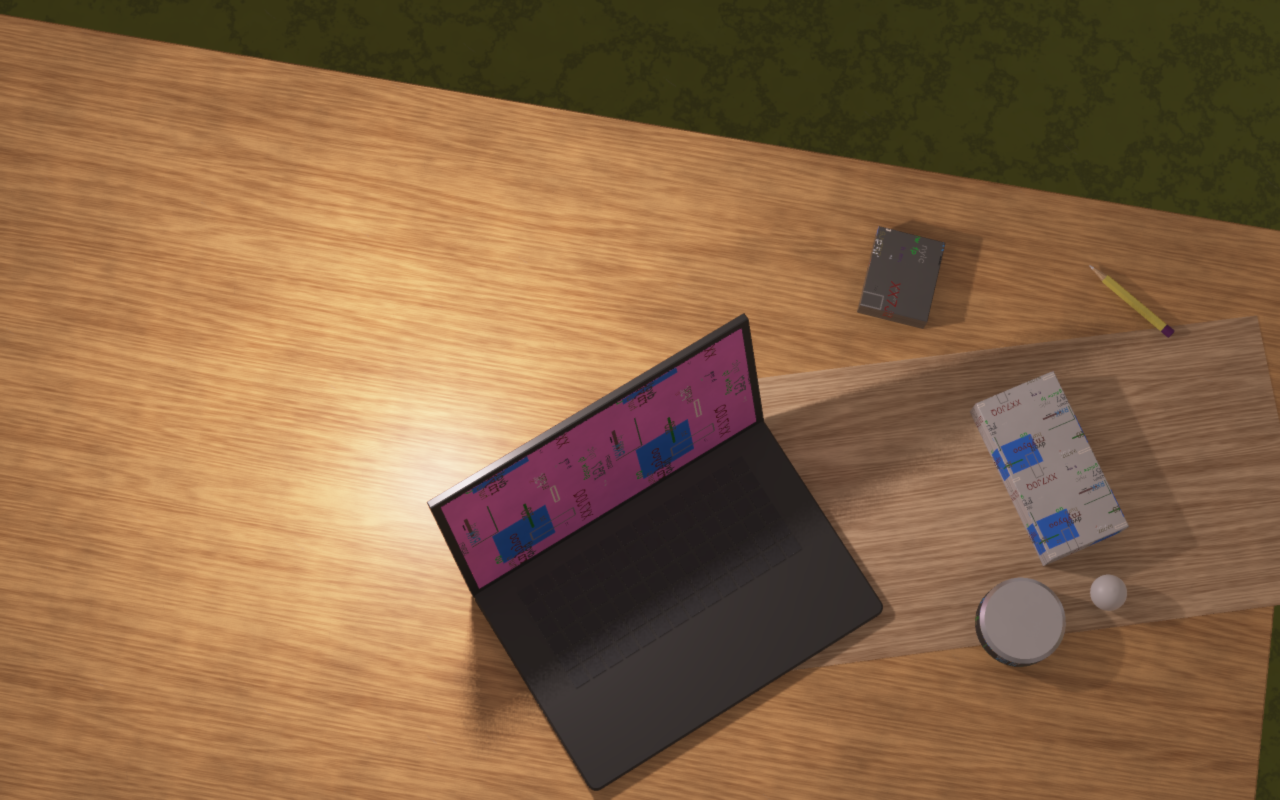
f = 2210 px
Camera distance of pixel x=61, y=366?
2.23 m
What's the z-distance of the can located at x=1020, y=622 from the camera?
2.16 m
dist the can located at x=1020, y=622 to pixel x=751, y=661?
0.27 m
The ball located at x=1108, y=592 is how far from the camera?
2.17 m
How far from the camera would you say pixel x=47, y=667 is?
2.16 m
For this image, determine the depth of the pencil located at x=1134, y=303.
2.27 m
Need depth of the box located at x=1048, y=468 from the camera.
2.20 m
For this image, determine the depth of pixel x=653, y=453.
2.15 m
